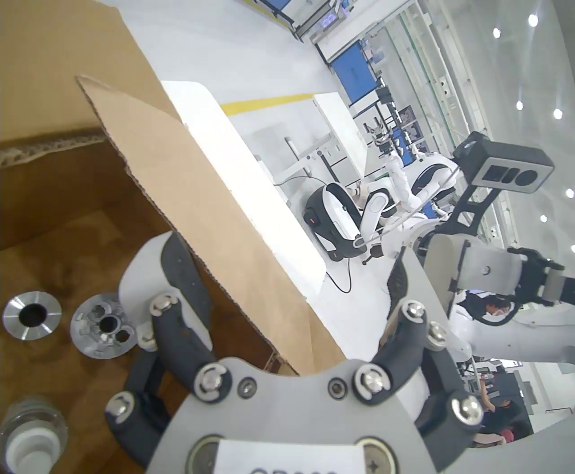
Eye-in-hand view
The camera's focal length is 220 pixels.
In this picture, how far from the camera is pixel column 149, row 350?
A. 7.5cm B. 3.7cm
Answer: A
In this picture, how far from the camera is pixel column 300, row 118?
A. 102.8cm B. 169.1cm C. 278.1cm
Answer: C
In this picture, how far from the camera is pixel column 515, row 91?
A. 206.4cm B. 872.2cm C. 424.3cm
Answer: C
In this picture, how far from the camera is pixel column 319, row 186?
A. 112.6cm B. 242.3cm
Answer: B
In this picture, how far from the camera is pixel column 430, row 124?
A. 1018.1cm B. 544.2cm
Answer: B
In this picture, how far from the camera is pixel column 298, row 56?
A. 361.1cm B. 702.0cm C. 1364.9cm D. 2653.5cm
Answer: A
